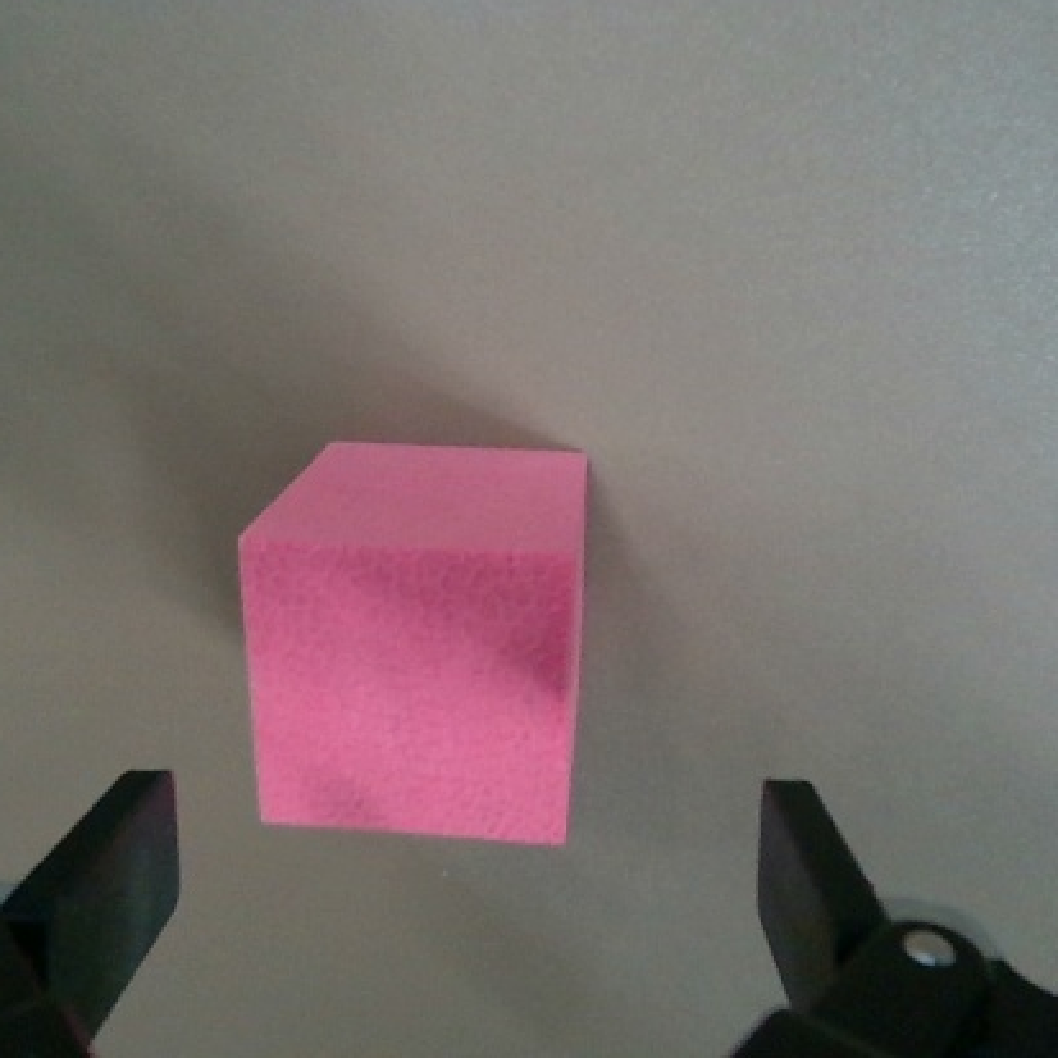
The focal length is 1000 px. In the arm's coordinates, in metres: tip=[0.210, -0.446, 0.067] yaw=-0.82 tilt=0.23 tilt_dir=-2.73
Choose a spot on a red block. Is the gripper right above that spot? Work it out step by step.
Red block: at (416, 644)
Spot straight below the gripper: (480, 783)
Offset right in the image ≈ -0.010 m
Offset up in the image ≈ 0.027 m
Image right, in the arm's axes = (cos(yaw), sin(yaw)) = (cos(-0.82), sin(-0.82)) = (0.682, -0.731)
Image up, in the arm's axes = (-sin(yaw), cos(yaw)) = (0.731, 0.682)
Move = offset right · image right + offset up · image up = -0.010 · (0.682, -0.731) + 0.027 · (0.731, 0.682) = (0.013, 0.026) m
Target = tip + move = (0.210, -0.446) + (0.013, 0.026) = (0.223, -0.420) m
Distance to move = √(0.013² + 0.026²) = 0.029 m
Lined up (within 0.02 m)? 0.029 ≥ 0.02, so no
